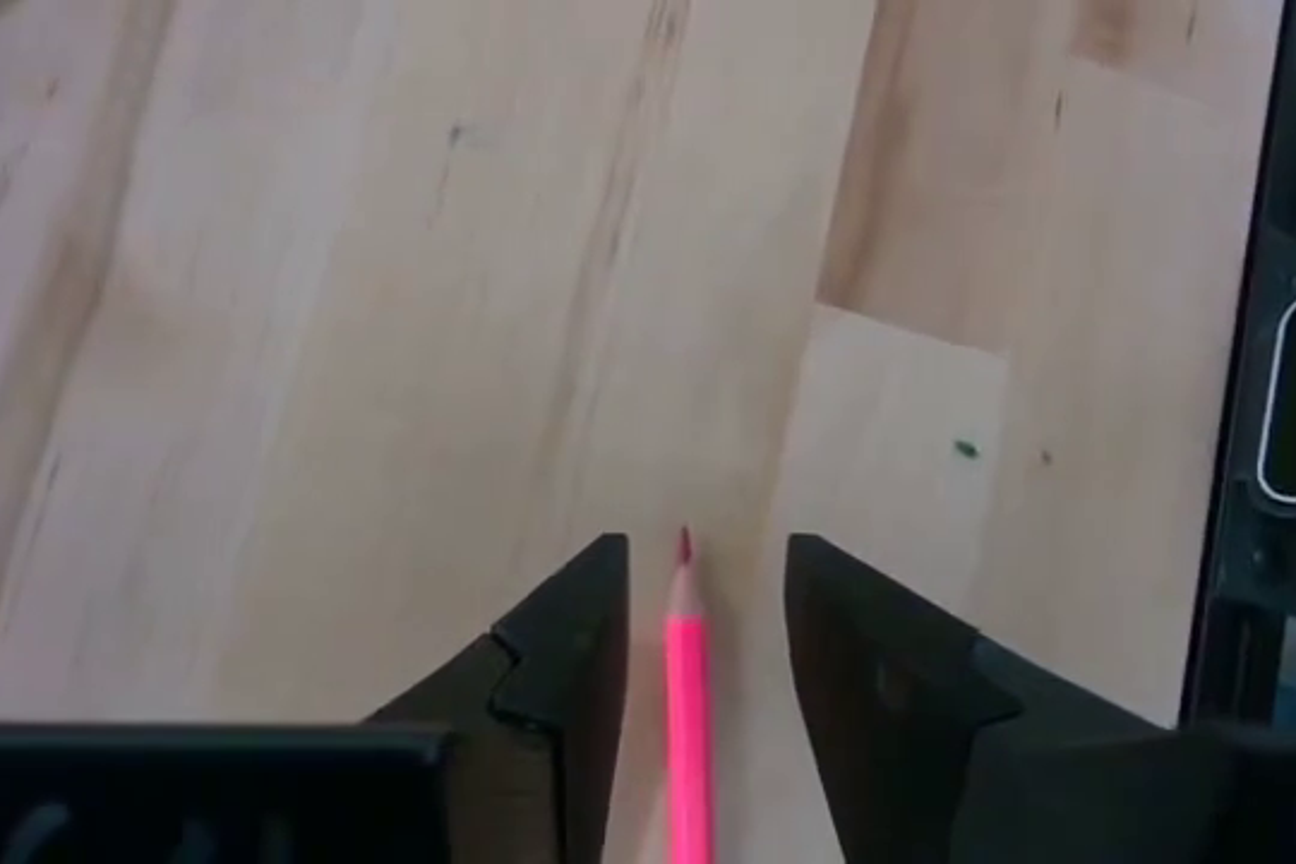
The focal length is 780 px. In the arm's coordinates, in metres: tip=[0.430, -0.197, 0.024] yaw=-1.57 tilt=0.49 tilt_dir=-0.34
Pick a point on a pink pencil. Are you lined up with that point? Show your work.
Pink pencil: at (685, 721)
Going straight down, the gripper lands at: (674, 564)
Gap right in the image: about 0.001 m
Gap up in the image: about -0.027 m
Image right, in the arm's axes = (cos(yaw), sin(yaw)) = (cos(-1.57), sin(-1.57)) = (0.001, -1.000)
Image up, in the arm's axes = (-sin(yaw), cos(yaw)) = (1.000, 0.001)
Move = gap right * image right + gap up * image up = 0.001 * (0.001, -1.000) + (-0.027) * (1.000, 0.001) = (-0.027, -0.001) m
New position = tip + move = (0.430, -0.197) + (-0.027, -0.001) = (0.403, -0.198) m
Distance to move = sqrt((-0.027)^2 + (-0.001)^2) = 0.027 m
Lined up (within 0.02 m)? 0.027 >= 0.02, so no
